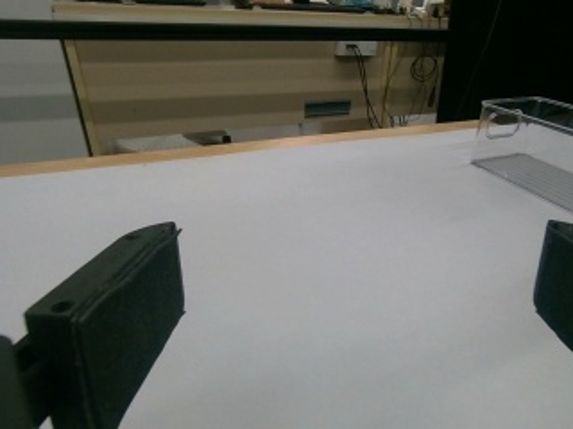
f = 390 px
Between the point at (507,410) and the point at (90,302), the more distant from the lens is the point at (507,410).
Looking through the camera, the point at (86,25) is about 0.963 m away.
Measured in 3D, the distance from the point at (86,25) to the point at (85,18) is 0.300 m.
